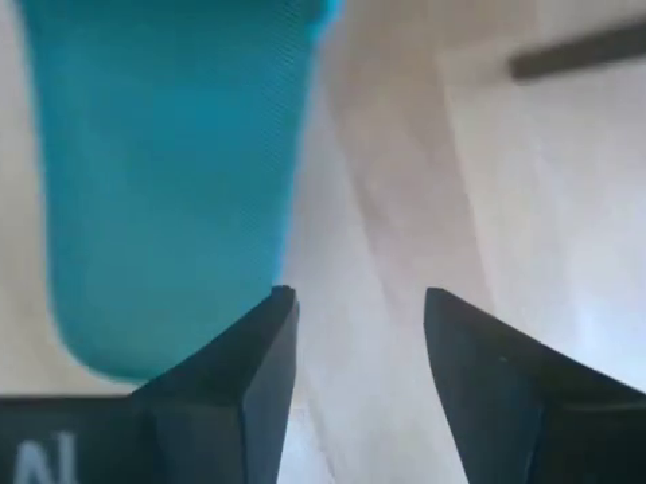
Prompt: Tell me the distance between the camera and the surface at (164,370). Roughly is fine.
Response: Approx. 19 cm

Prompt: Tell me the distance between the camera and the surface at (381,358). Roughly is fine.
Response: Approx. 20 cm

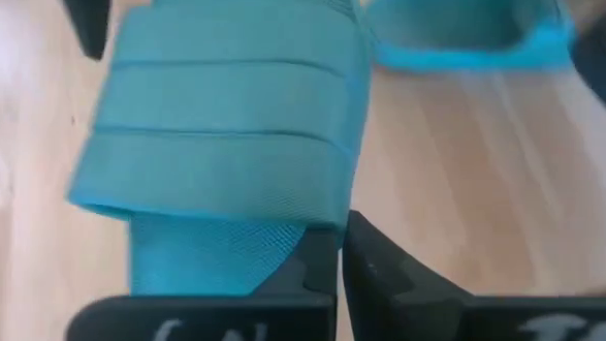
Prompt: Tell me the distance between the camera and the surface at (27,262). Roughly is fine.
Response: Approx. 28 cm

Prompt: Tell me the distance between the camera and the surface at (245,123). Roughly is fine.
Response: Approx. 12 cm

